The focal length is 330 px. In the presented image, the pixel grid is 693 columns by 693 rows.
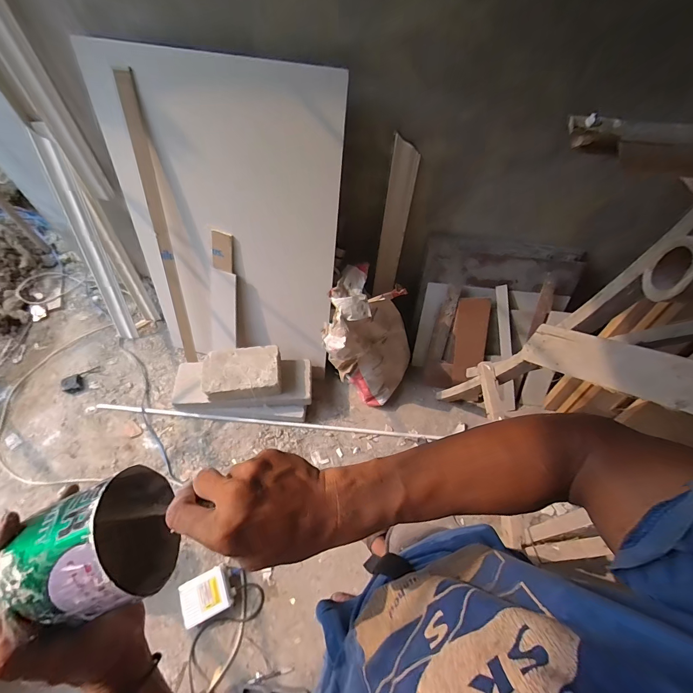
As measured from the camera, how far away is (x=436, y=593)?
0.33m

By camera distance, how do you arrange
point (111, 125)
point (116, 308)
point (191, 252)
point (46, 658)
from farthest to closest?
point (116, 308) > point (191, 252) > point (111, 125) > point (46, 658)

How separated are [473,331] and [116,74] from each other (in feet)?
5.27

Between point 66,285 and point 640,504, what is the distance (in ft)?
8.86

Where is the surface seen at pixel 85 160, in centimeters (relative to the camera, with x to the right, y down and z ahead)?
(-101.0, -72.1, 128.5)

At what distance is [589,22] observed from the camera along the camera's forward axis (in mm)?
801

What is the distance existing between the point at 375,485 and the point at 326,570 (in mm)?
1224

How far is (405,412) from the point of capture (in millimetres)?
1637

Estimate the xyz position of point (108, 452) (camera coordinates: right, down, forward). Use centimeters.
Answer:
(-107.4, 47.9, 150.1)

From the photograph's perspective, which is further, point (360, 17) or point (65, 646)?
point (360, 17)

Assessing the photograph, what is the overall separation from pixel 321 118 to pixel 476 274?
94.1cm

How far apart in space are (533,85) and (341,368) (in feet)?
3.71

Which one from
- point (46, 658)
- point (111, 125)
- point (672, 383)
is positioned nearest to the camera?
point (46, 658)

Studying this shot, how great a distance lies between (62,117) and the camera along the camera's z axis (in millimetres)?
1169

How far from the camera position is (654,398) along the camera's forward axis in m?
0.58

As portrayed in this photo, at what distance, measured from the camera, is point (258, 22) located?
0.90 meters

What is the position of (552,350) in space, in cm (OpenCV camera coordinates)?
(53.9, 1.1, 86.7)

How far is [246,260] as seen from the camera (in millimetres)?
1369

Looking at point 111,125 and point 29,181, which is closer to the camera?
point 111,125

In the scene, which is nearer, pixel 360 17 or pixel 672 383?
pixel 672 383

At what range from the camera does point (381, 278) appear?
1545 mm

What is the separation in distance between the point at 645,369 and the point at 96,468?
6.276 ft

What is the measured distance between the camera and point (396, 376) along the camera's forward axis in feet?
5.39
